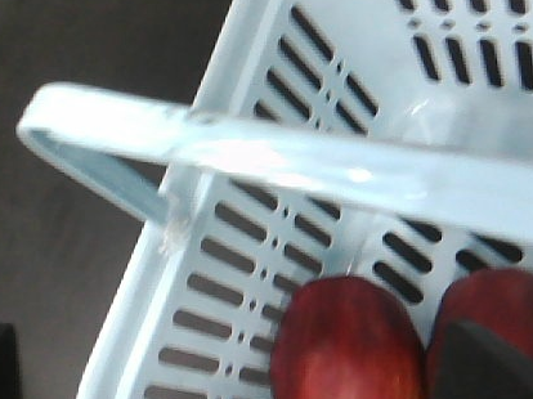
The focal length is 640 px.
Which of the apple at [348, 352] and the basket at [444, 72] sits nearer to my fingertips?
apple
